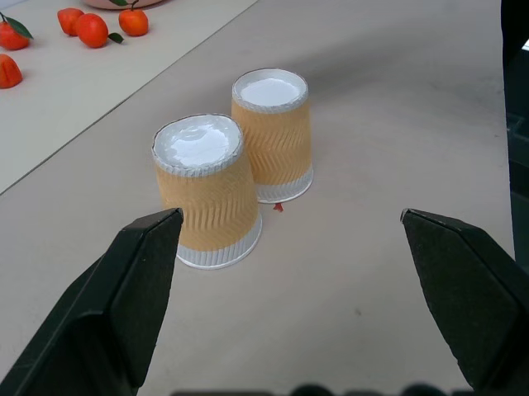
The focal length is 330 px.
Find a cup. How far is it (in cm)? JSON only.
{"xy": [201, 158], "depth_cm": 19.0}
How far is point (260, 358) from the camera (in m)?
0.192
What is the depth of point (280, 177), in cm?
25.2
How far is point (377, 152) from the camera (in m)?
0.311
